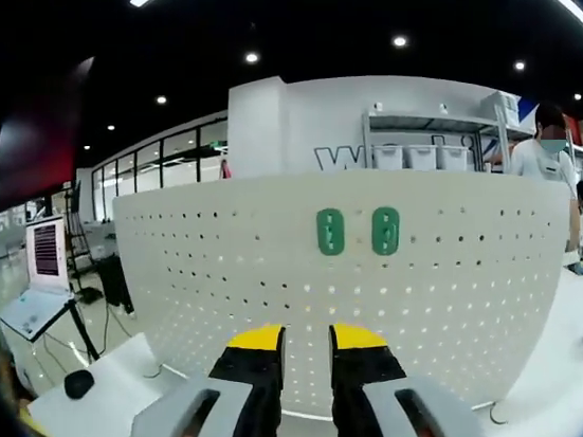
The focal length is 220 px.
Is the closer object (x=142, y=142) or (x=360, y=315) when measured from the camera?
(x=360, y=315)

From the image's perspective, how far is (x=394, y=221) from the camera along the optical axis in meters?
0.187

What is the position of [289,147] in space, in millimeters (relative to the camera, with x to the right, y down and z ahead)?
(-33, -875, 2670)

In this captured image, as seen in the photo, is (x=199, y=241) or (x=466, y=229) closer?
(x=466, y=229)

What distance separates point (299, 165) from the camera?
2661 mm

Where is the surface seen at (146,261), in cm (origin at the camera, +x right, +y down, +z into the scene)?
(-23.8, 6.9, 30.5)

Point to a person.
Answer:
[545,156]

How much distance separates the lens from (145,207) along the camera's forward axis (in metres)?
0.286

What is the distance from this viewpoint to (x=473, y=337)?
0.556ft

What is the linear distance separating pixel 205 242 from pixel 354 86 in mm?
2813

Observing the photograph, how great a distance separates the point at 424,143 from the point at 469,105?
3.116 feet

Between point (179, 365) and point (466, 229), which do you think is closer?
point (466, 229)

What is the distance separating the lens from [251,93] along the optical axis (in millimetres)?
2475

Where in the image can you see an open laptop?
(40, 277)

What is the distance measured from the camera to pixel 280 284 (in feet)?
0.759

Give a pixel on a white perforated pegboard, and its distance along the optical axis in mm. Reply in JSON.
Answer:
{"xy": [346, 277], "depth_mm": 209}

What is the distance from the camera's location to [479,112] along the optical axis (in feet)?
6.118

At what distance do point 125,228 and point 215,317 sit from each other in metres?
0.227

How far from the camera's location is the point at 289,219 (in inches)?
8.58

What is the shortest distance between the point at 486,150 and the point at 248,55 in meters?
3.005
